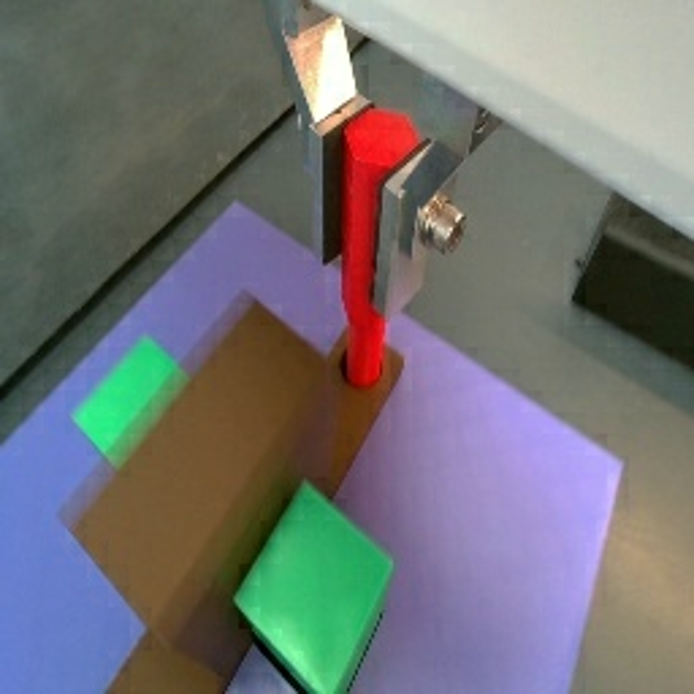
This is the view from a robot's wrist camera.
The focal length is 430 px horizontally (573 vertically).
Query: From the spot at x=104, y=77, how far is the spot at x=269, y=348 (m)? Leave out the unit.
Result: 0.28
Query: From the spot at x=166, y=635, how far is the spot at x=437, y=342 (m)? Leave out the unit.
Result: 0.16
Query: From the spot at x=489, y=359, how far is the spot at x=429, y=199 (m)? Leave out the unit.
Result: 0.18
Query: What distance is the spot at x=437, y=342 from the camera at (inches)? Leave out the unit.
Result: 8
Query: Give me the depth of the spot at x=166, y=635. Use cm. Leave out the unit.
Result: 8
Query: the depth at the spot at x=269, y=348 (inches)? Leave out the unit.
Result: 4
